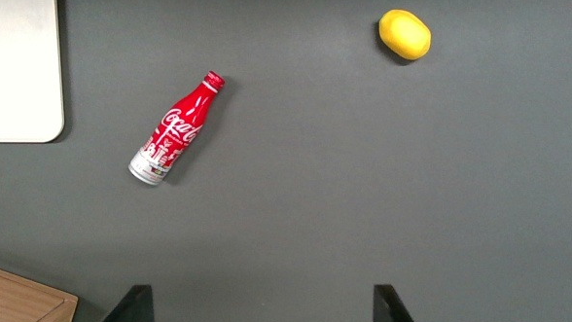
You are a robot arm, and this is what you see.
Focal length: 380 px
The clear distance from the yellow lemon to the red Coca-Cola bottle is 0.233 metres.
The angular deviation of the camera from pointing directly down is 7°.
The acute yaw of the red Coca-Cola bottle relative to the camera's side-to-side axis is 50°.
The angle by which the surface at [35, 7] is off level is 1°.
